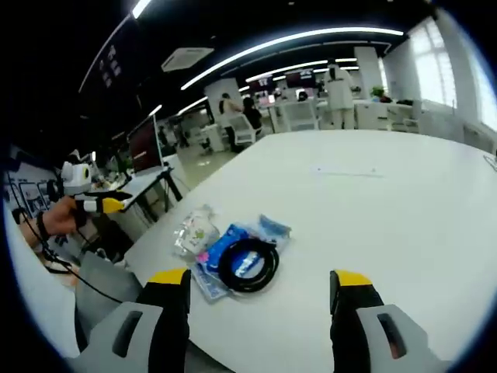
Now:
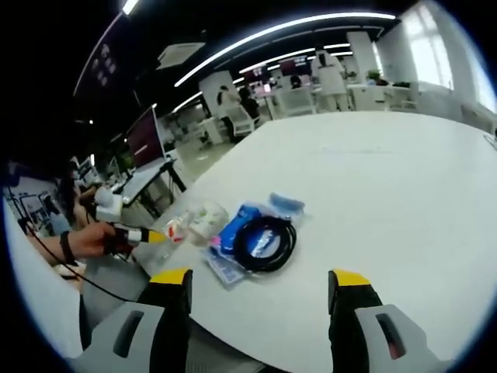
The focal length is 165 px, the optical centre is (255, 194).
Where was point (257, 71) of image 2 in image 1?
[262, 81]
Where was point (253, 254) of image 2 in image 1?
[237, 274]
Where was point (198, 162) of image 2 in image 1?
[198, 167]
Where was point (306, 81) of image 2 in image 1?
[310, 95]
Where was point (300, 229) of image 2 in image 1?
[283, 253]
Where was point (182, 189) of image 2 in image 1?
[178, 199]
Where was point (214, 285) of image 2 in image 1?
[199, 298]
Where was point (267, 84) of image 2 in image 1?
[272, 94]
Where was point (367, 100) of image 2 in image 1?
[370, 117]
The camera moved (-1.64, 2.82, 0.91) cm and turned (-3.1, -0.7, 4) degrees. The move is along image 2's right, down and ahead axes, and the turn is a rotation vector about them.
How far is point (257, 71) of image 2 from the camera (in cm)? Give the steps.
Match in image 1: (262, 81)
Lens distortion: too large to triangulate
Estimated depth ≈ 287.5 cm
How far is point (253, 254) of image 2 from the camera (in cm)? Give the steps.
Match in image 1: (237, 274)
Lens distortion: too large to triangulate
Estimated depth ≈ 27.7 cm
